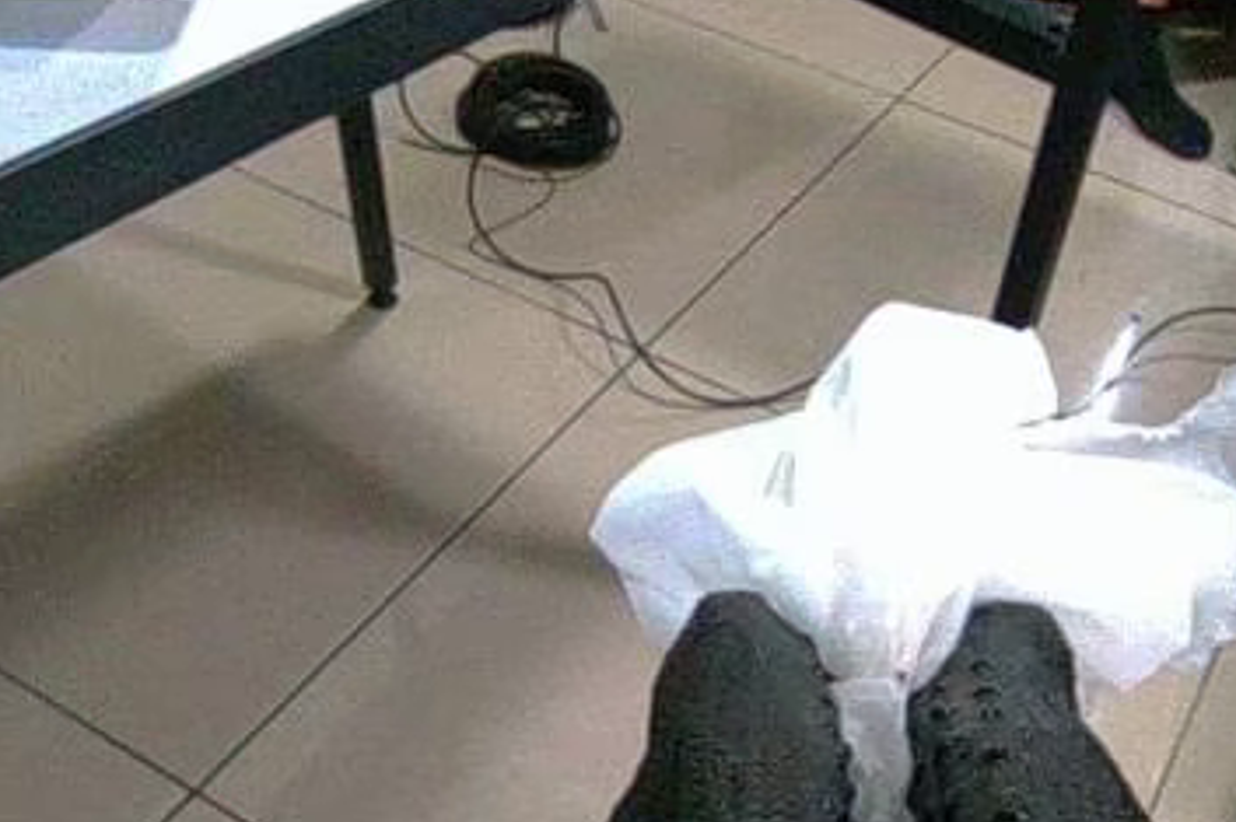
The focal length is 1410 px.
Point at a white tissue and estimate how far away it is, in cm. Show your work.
Pixel: (926, 491)
Opposite edges: (852, 337), (1114, 687)
Size in pixels = √((1114 - 852)² + (687 - 337)²) = 437 px
True size ≈ 3.0 cm
Depth = focal length · true size / size in pixels = 1410 · 3.0 / 437 = 9.7 cm
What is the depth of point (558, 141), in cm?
136.8
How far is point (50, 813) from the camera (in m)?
0.873
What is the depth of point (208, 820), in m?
0.879
